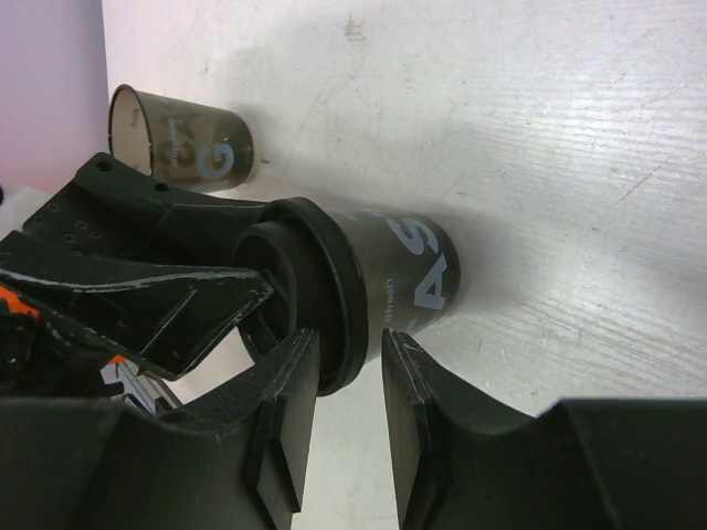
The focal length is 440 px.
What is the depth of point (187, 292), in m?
0.19
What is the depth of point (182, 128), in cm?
30.5
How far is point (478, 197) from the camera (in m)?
0.22
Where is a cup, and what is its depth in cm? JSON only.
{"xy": [192, 146], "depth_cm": 31.0}
